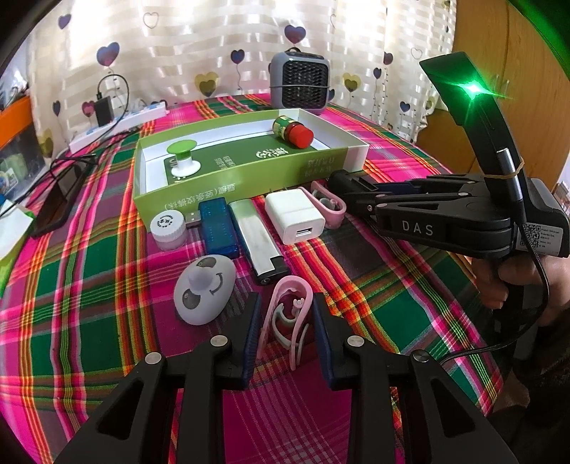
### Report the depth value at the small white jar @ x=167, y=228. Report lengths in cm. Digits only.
13.6

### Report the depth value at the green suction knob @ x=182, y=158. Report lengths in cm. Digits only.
19.7

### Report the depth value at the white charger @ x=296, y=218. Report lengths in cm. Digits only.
14.9

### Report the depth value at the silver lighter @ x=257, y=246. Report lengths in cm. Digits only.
14.4

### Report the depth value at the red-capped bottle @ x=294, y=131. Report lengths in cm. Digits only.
24.4

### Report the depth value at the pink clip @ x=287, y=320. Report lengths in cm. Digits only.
10.7

